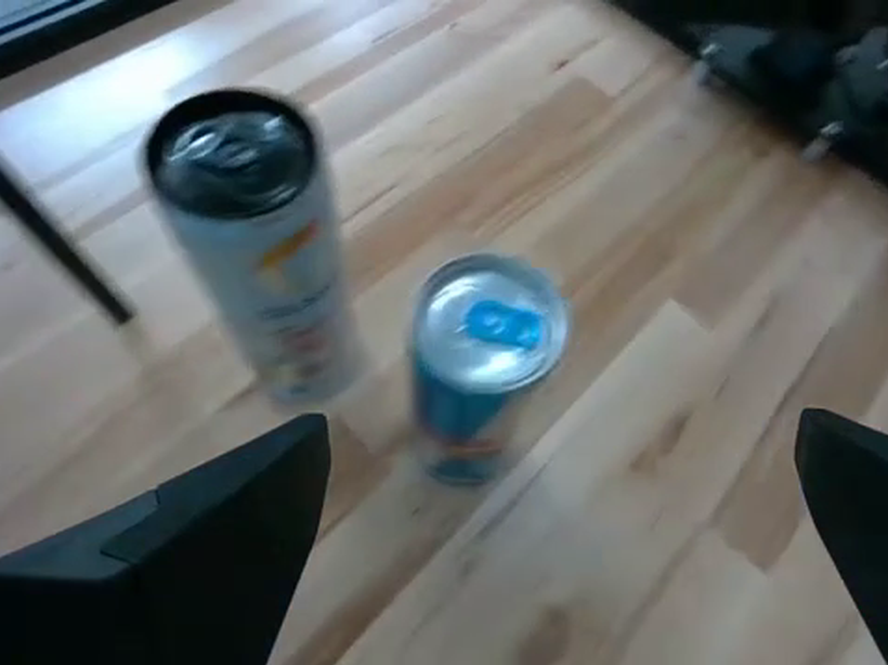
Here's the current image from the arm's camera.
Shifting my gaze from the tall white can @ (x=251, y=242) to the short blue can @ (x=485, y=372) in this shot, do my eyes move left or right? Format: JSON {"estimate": "right"}
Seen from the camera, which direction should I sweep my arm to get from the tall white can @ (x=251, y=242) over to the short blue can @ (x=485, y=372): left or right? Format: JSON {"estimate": "right"}
